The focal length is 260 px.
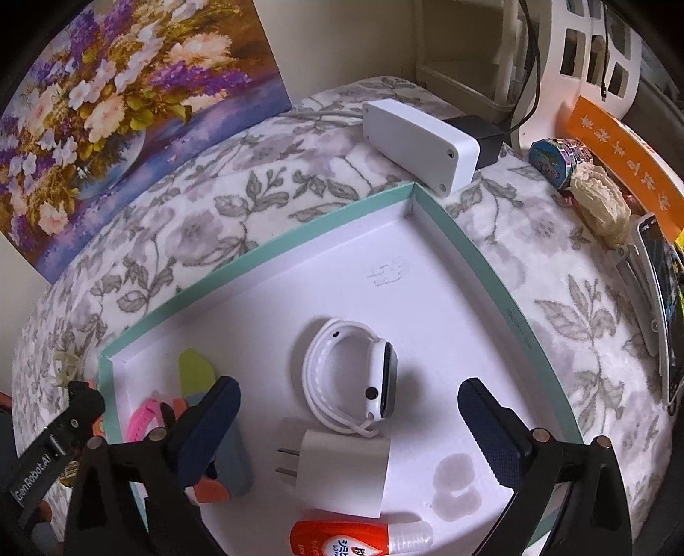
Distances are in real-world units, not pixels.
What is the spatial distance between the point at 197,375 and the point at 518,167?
1.084 ft

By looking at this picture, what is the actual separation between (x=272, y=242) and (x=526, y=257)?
0.589 ft

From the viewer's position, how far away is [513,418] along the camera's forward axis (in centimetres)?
6.9

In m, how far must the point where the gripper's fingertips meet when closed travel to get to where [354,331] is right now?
0.025

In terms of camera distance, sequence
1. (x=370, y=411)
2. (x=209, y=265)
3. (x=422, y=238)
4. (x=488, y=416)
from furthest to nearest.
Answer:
1. (x=209, y=265)
2. (x=422, y=238)
3. (x=370, y=411)
4. (x=488, y=416)

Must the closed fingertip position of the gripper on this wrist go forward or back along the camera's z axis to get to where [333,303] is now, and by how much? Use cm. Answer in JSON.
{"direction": "forward", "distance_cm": 3.5}

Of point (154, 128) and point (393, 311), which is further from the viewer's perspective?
point (154, 128)

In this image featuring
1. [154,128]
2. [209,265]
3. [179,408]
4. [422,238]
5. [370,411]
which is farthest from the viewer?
[154,128]

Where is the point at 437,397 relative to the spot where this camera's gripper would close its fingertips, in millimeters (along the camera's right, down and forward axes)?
(49, 17, 4)

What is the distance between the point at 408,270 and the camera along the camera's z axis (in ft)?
0.546

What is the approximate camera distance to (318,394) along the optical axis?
0.436ft

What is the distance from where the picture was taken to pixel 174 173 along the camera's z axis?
28.1 cm

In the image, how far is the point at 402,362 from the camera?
14.4 cm

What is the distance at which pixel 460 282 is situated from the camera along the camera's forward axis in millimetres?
157

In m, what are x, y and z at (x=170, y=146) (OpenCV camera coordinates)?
(-0.245, -0.216, 0.256)

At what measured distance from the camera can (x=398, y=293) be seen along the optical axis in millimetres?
161

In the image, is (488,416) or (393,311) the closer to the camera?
(488,416)

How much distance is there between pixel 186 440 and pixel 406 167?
0.776 ft

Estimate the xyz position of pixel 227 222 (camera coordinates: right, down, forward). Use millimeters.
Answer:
(-109, -72, 214)

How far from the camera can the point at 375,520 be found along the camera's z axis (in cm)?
10.9

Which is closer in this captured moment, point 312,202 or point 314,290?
point 314,290

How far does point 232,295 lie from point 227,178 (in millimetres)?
149

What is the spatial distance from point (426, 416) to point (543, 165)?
0.861 ft

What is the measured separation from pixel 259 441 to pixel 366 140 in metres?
0.273

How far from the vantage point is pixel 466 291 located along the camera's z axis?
15.4 cm

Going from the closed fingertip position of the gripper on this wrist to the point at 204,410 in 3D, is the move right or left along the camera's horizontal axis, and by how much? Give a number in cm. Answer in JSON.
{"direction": "left", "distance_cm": 5.1}

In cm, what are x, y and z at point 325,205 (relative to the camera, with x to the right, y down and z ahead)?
(-1.7, -7.8, 20.3)
